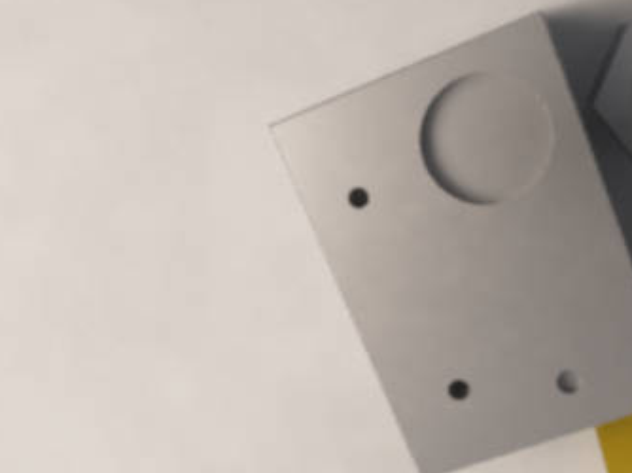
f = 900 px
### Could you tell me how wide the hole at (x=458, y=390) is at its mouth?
0.005 m

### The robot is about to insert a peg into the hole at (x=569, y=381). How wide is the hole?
0.006 m

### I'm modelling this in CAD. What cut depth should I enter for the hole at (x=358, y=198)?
0.008 m

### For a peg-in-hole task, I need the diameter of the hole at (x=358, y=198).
0.005 m

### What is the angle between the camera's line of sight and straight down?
16 deg

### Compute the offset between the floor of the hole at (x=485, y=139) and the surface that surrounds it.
0.004 m

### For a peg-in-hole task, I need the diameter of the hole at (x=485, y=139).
0.027 m

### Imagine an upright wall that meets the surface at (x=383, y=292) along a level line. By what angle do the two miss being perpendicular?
0 deg

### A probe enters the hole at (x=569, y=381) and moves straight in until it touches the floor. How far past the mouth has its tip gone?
0.003 m

